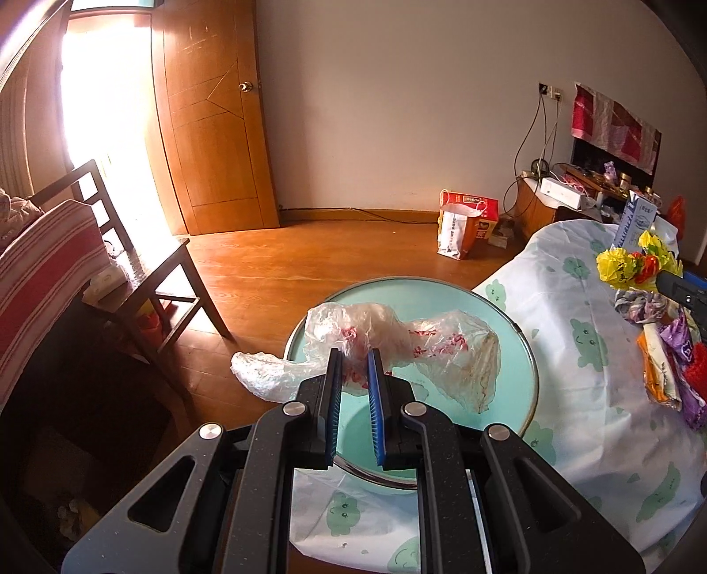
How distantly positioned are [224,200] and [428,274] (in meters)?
1.41

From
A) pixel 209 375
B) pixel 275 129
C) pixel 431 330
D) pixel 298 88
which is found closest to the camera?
pixel 431 330

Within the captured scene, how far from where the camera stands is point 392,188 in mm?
1653

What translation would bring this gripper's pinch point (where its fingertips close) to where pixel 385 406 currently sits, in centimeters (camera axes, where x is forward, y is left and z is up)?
(-5.1, -1.0, -0.2)

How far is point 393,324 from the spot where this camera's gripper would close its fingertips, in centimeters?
2.7

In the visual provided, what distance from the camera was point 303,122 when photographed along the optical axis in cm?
142.3

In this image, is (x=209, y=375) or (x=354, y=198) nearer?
(x=209, y=375)

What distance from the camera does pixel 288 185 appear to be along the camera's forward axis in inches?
66.93

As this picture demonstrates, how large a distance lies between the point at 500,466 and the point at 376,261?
139.6 centimetres

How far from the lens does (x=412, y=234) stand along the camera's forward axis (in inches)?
64.41

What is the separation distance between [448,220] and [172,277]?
5.108 feet

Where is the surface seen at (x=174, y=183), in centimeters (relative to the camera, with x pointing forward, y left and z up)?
(157.5, 132.0, 78.0)

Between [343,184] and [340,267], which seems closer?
[340,267]

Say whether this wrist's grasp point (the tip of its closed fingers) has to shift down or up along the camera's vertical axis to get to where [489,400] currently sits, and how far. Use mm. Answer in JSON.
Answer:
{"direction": "down", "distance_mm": 24}

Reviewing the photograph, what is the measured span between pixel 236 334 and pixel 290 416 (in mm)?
1122

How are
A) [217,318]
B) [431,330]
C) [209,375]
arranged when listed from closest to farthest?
[431,330], [209,375], [217,318]

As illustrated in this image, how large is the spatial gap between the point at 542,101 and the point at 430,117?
0.78 m

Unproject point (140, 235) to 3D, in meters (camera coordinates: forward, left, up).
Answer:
(1.992, 2.058, 0.524)

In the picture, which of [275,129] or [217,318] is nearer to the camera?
[217,318]

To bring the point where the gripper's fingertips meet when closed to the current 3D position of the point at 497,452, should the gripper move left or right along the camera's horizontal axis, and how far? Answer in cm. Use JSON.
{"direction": "right", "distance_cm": 3.8}

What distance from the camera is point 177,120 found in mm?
1259

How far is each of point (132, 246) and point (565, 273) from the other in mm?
1329

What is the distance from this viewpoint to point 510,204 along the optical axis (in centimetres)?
157.1

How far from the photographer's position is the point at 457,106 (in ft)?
4.09

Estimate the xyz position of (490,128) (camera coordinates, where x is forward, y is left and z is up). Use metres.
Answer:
(1.285, -0.822, 0.974)

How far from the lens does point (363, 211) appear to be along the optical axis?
175.8 cm

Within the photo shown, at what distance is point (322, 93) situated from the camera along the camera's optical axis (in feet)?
4.25
